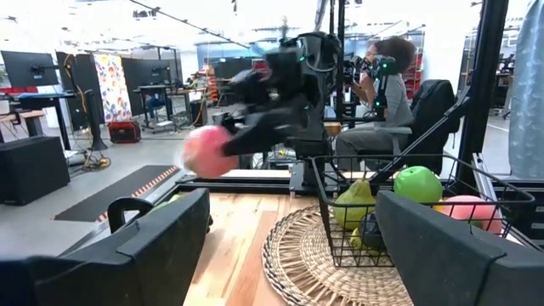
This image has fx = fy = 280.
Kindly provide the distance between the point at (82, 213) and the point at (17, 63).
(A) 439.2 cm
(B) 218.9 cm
(B) 218.9 cm
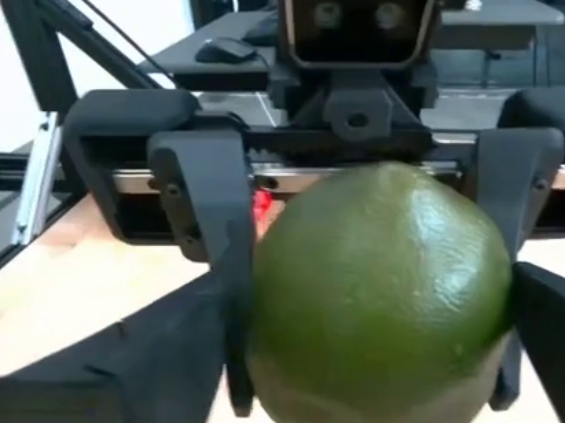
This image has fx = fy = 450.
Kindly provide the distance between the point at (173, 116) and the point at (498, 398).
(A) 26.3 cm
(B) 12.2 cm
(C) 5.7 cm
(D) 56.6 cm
(B) 12.2 cm
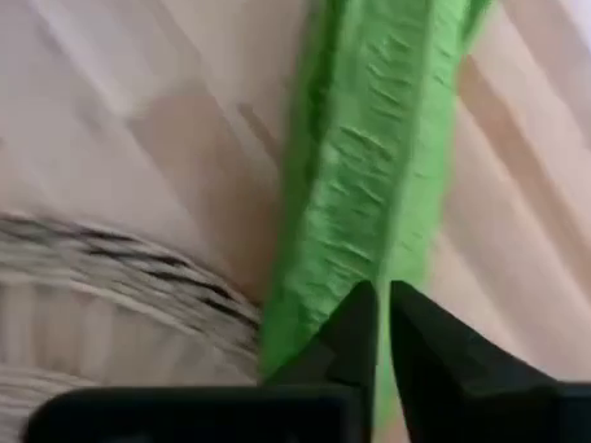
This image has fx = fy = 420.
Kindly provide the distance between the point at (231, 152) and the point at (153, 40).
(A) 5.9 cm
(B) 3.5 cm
(A) 5.9 cm
